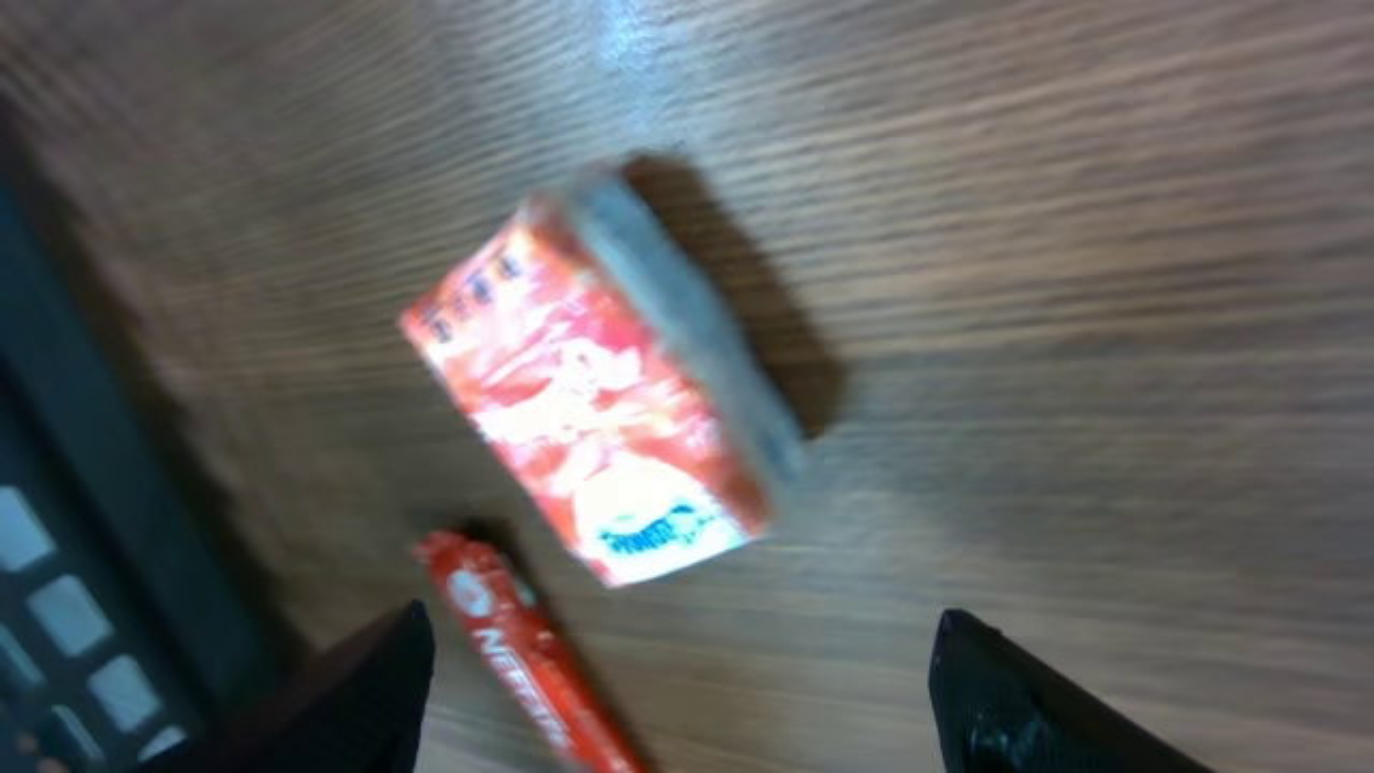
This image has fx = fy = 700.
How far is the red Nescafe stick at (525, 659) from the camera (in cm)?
21.3
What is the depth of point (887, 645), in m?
0.16
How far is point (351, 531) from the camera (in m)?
0.24
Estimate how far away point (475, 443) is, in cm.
19.0
